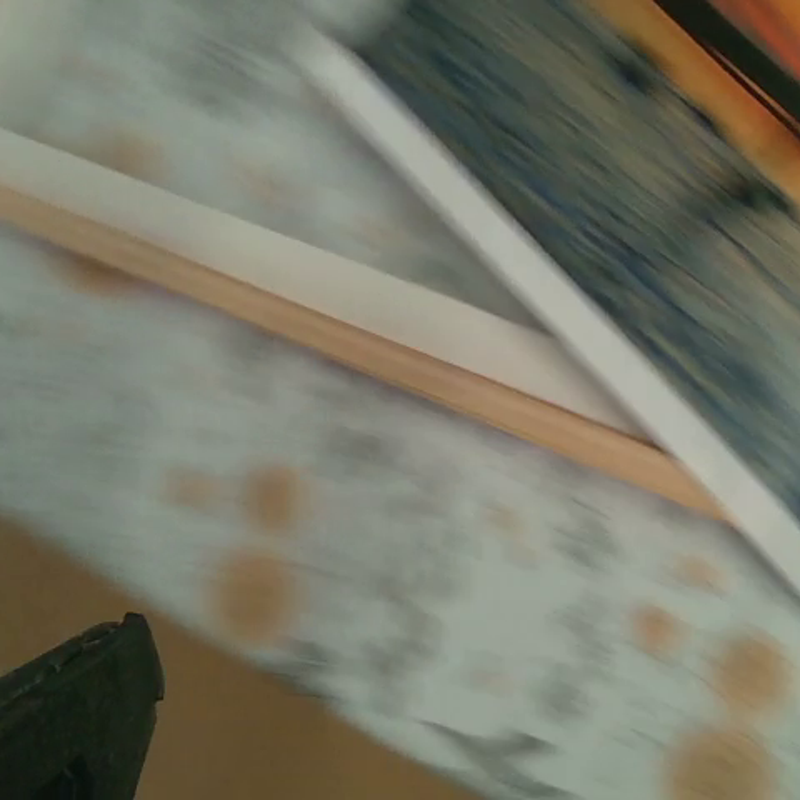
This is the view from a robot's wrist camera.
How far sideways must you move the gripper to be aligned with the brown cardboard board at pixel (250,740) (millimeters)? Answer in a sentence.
The lateral shift required before the jaws line up with the brown cardboard board is 95 mm to the left.
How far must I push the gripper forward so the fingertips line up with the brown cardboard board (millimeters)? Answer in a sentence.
Along where the gripper points, the separation between its tips and the brown cardboard board is 131 mm.
